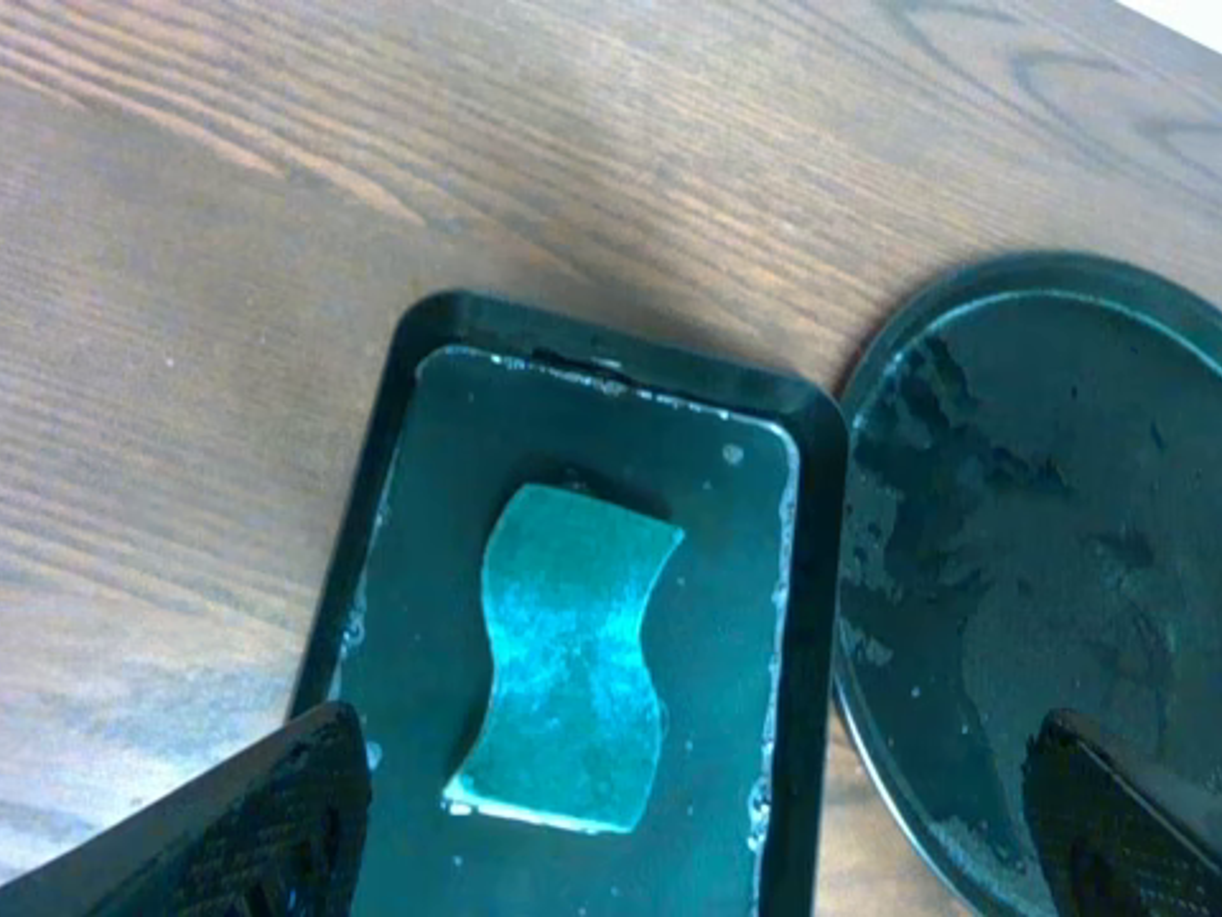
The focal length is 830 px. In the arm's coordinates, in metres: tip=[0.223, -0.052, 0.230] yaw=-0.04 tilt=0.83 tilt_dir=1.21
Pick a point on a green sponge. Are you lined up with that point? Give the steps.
Green sponge: at (558, 767)
Spot straight below the gripper: (495, 735)
Offset right in the picture ≈ 0.022 m
Offset up in the picture ≈ -0.010 m
Picture right, in the arm's axes = (cos(yaw), sin(yaw)) = (cos(-0.04), sin(-0.04)) = (0.999, -0.040)
Picture up, in the arm's axes = (-sin(yaw), cos(yaw)) = (0.040, 0.999)
Move = offset right × picture right + offset up × picture up = 0.022 × (0.999, -0.040) + (-0.010) × (0.040, 0.999) = (0.022, -0.011) m
Target = tip + move = (0.223, -0.052) + (0.022, -0.011) = (0.245, -0.063) m
Distance to move = √(0.022² + (-0.011)²) = 0.025 m
Lined up (within 0.02 m)? 0.025 ≥ 0.02, so no
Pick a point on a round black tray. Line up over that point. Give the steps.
Round black tray: at (1118, 559)
Spot straight below the gripper: (495, 735)
Offset right in the picture ≈ 0.308 m
Offset up in the picture ≈ 0.089 m
Picture right, in the arm's axes = (cos(yaw), sin(yaw)) = (cos(-0.04), sin(-0.04)) = (0.999, -0.040)
Picture up, in the arm's axes = (-sin(yaw), cos(yaw)) = (0.040, 0.999)
Move = offset right × picture right + offset up × picture up = 0.308 × (0.999, -0.040) + 0.089 × (0.040, 0.999) = (0.311, 0.077) m
Target = tip + move = (0.223, -0.052) + (0.311, 0.077) = (0.534, 0.025) m
Distance to move = √(0.311² + 0.077²) = 0.320 m
Lined up to begin with (within 0.02 m)? 0.320 ≥ 0.02, so no
